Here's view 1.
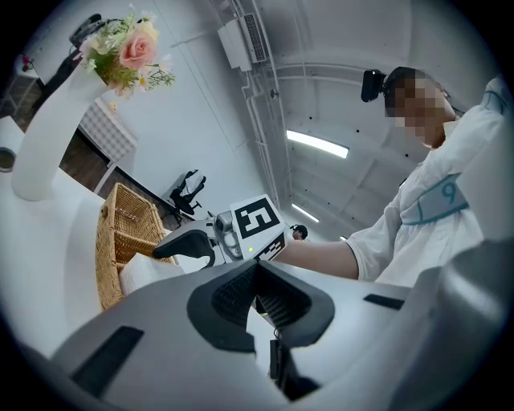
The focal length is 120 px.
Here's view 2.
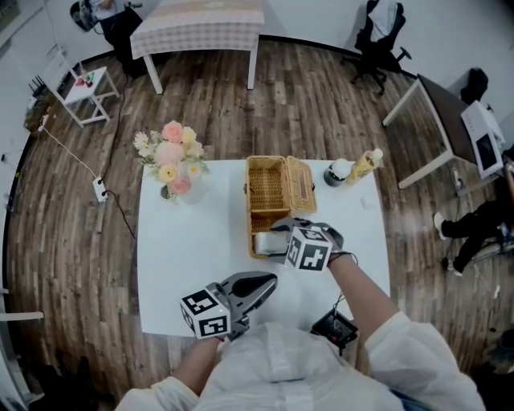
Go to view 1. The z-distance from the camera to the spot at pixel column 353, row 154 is 2.17 m.
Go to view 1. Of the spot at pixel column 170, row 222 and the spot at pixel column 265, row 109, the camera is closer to the spot at pixel column 170, row 222.
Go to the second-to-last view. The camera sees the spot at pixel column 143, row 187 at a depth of 1.81 m.
